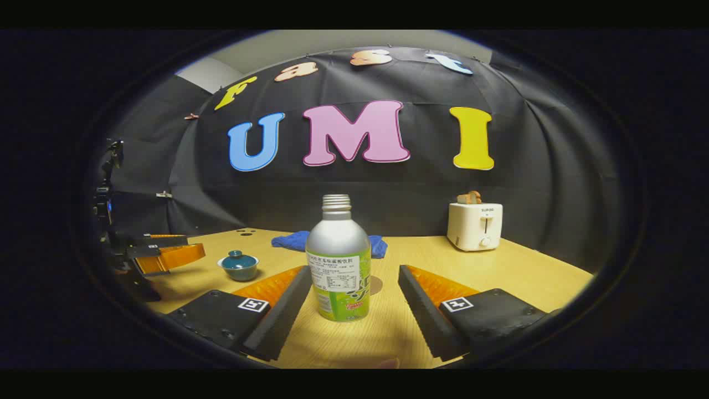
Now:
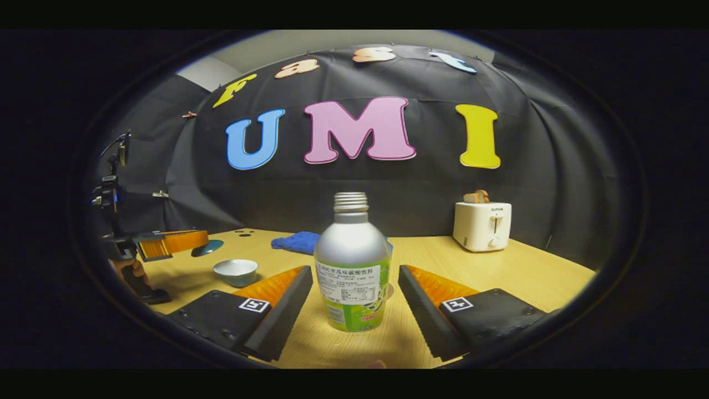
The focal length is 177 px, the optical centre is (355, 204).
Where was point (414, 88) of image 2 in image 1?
[409, 92]
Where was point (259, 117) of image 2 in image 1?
[260, 121]
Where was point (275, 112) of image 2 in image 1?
[275, 115]
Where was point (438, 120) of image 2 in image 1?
[432, 123]
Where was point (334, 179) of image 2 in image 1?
[332, 180]
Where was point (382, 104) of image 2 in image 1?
[378, 108]
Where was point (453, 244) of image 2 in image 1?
[447, 244]
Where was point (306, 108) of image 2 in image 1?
[304, 112]
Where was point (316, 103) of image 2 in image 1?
[315, 107]
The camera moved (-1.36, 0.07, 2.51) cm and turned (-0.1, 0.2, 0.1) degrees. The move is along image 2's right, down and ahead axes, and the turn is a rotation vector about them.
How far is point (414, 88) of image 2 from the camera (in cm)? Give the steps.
Same point in image 1: (409, 92)
Lens distortion: too large to triangulate
Depth by eye ≈ 46.6 cm
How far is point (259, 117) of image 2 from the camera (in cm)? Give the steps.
Same point in image 1: (260, 121)
Lens distortion: too large to triangulate
Depth by eye ≈ 56.0 cm
